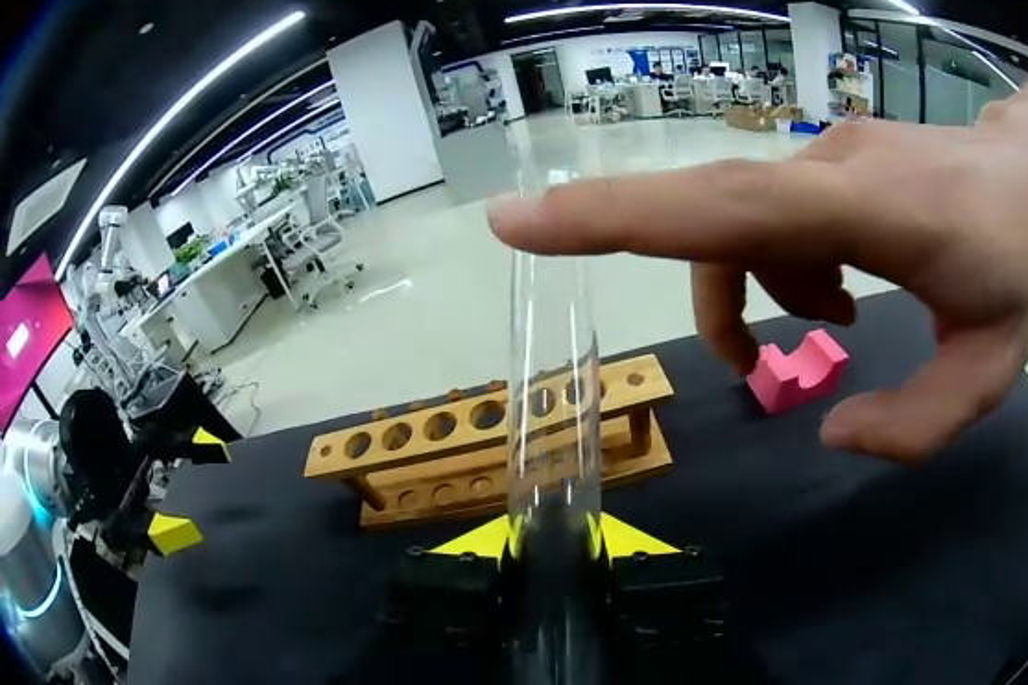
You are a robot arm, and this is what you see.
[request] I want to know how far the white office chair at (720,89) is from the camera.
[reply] 4697 millimeters.
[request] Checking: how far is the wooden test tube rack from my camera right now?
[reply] 284 millimeters.
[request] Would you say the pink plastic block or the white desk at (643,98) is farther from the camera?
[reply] The white desk.
